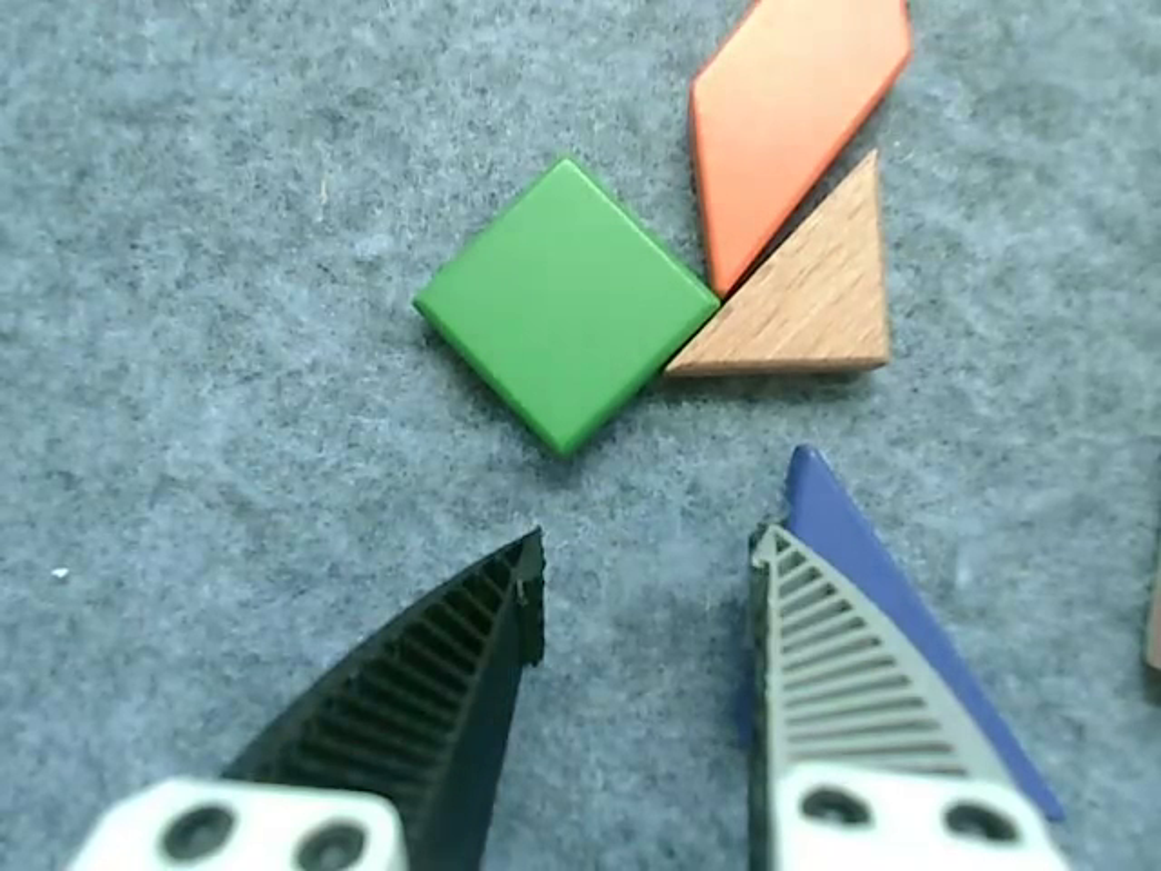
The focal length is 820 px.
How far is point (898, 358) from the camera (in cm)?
13.5
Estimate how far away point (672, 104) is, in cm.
14.0
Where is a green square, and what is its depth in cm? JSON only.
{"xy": [566, 302], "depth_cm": 12.8}
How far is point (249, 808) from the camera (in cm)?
7.1
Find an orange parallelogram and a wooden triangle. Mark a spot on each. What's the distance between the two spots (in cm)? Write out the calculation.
Orange parallelogram: at (797, 109), depth ~ 12.9 cm
Wooden triangle: at (808, 293), depth ~ 12.7 cm
Offset in the image plane ~ 2.9 cm
Depth offset = 12.9 - 12.7 = 0.2 cm
Distance = sqrt(offset in the image plane**2 + depth offset**2) = sqrt(2.9**2 + 0.2**2) = 2.9 cm
